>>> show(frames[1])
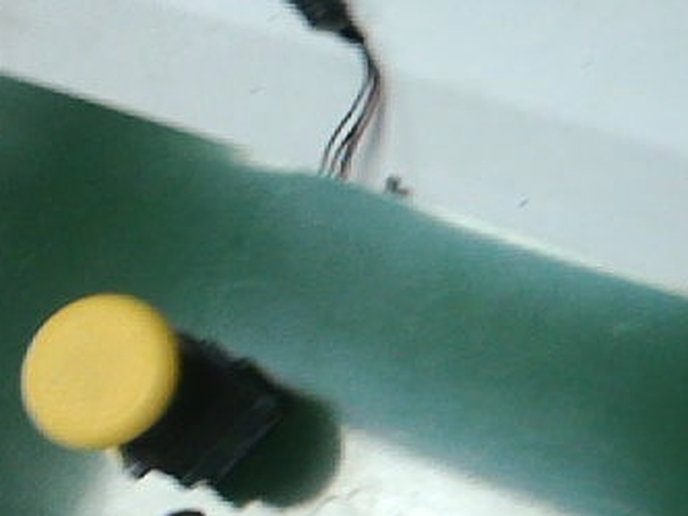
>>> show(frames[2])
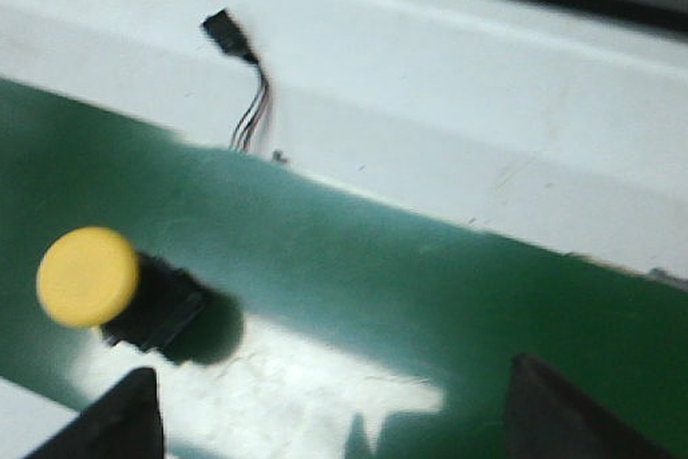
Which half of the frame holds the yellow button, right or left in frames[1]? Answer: Left
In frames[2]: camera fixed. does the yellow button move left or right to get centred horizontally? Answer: Right
